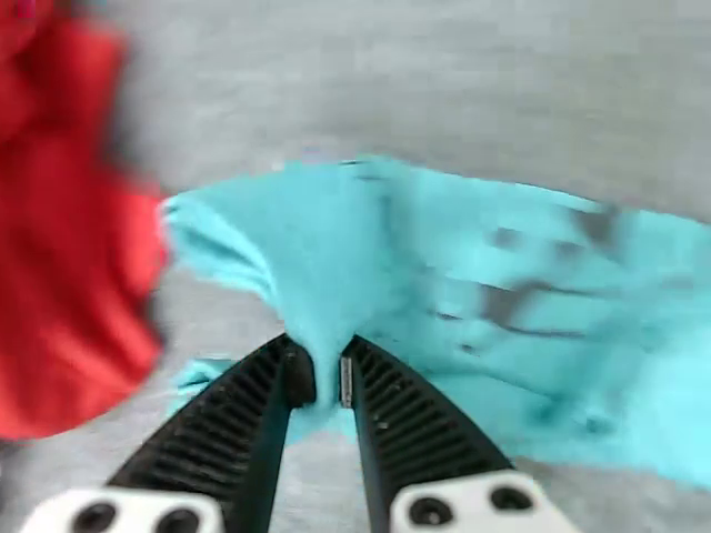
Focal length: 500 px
1. Determine whether the spot at pixel (491, 485) is positioned farther from the camera than the spot at pixel (101, 202). Return JSON.
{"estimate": false}
2. Depth estimate for the spot at pixel (69, 480), please. (in mm) Return JSON.
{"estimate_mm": 228}
3. Give me the range from the camera to the spot at pixel (37, 28). (in mm) Return JSON.
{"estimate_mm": 197}
